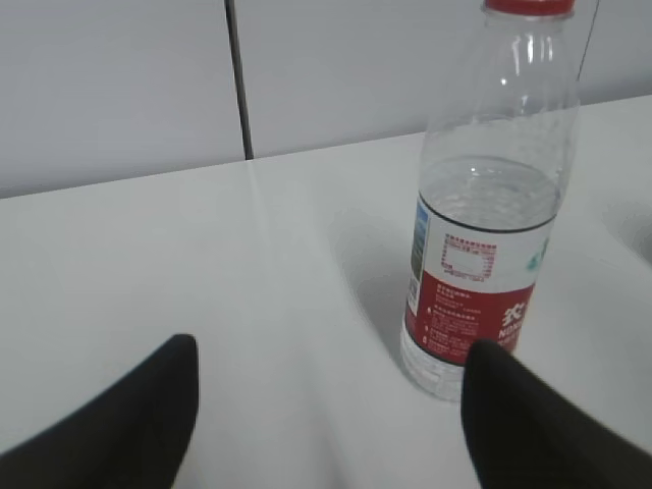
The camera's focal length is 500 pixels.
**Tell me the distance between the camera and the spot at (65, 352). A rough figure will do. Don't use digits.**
Thirty centimetres

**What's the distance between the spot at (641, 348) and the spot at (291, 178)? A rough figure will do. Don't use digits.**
Thirty centimetres

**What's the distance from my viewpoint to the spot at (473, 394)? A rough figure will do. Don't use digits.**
Eleven centimetres

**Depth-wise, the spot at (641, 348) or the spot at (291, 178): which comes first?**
The spot at (641, 348)

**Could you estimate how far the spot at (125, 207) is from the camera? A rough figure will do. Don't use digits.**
Forty-three centimetres

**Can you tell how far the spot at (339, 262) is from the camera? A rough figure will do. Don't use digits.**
Thirty-seven centimetres

